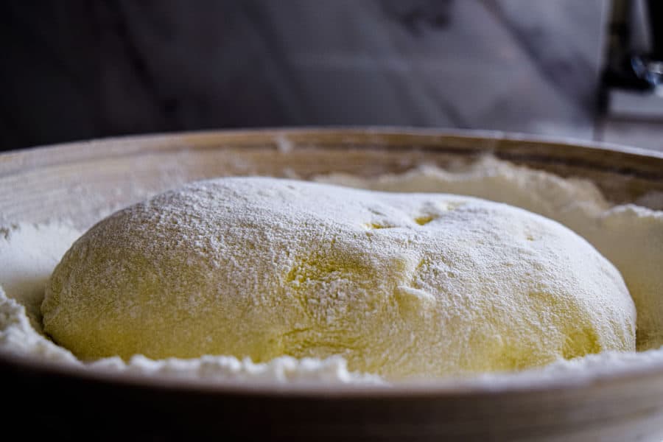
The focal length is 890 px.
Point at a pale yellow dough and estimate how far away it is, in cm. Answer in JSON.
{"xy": [338, 279], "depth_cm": 30.5}
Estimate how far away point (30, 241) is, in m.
0.368
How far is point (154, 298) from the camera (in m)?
0.304
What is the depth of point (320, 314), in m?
0.296
